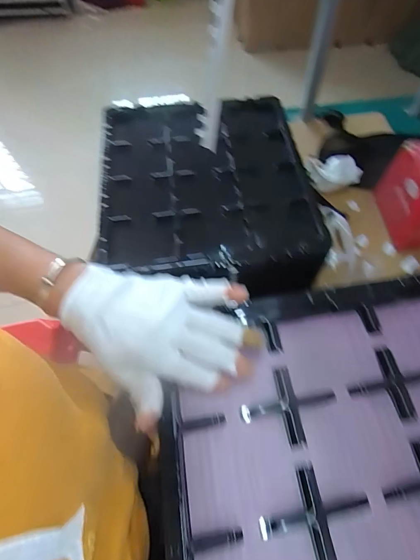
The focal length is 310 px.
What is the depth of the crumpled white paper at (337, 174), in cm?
69.5
